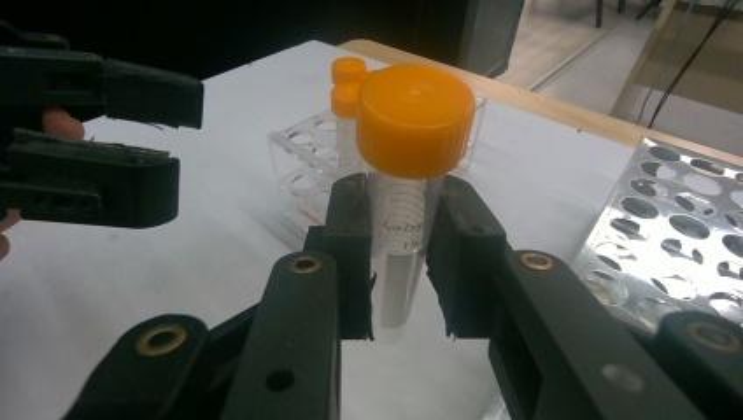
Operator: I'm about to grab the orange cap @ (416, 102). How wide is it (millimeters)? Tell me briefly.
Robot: Measured across, the orange cap @ (416, 102) comes to 18 millimetres.
